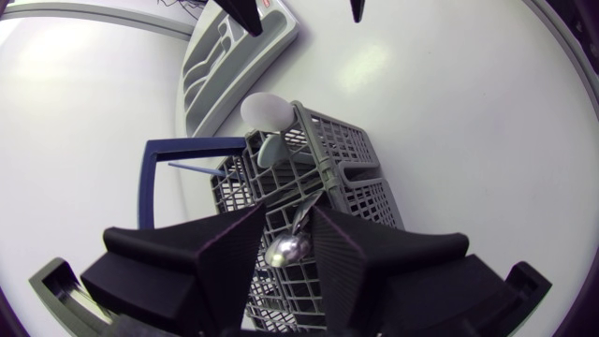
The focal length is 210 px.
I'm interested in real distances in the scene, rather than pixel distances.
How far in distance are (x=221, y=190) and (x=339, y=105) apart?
6.81 inches

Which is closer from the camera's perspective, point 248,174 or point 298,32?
point 248,174

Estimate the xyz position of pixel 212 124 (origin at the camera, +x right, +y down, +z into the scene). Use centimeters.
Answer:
(-16.4, -6.0, 42.3)

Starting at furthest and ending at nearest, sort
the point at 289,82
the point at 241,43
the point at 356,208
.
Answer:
the point at 241,43, the point at 289,82, the point at 356,208

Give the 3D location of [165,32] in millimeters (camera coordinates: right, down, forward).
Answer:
(-524, -503, 668)

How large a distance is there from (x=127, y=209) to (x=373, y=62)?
2.265 ft

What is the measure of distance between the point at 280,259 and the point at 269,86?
29.6cm

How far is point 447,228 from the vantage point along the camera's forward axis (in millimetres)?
161

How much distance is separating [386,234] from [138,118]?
2.808 feet

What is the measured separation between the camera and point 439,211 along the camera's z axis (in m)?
0.169

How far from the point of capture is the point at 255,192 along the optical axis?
0.560 ft

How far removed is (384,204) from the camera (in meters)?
0.182

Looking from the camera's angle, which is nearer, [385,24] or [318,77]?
[385,24]

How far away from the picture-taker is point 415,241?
0.142 feet

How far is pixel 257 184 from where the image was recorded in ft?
0.559

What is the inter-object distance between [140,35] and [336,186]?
130.2 centimetres

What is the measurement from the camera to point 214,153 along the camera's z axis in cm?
16.5

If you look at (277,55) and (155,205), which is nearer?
(277,55)

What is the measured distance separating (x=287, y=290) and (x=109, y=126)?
0.772 meters

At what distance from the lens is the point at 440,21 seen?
163 millimetres

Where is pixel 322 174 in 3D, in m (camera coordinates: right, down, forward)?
(0.020, 0.014, 0.129)

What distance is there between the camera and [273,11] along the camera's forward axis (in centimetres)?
30.8

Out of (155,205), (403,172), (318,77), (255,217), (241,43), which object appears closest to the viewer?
(255,217)
